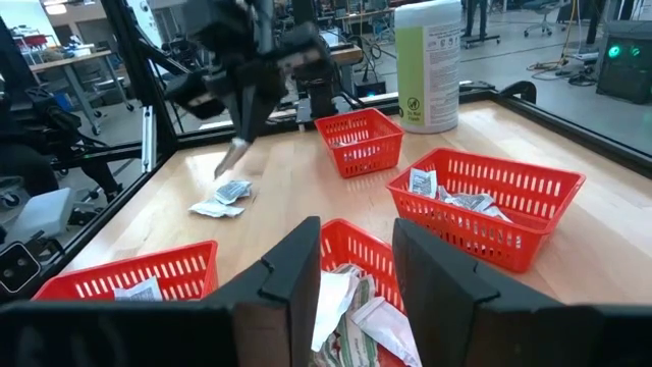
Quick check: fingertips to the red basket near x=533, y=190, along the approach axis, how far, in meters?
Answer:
0.226 m
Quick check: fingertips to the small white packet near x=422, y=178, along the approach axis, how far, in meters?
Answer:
0.242 m
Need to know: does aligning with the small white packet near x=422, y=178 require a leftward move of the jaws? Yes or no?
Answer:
no
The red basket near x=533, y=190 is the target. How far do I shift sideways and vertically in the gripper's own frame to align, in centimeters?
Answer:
right: 20.5 cm / down: 7.1 cm
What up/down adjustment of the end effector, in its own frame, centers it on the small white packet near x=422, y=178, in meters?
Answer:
down: 0.064 m
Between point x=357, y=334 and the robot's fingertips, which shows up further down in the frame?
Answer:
point x=357, y=334
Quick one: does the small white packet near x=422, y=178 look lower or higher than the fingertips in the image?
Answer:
higher
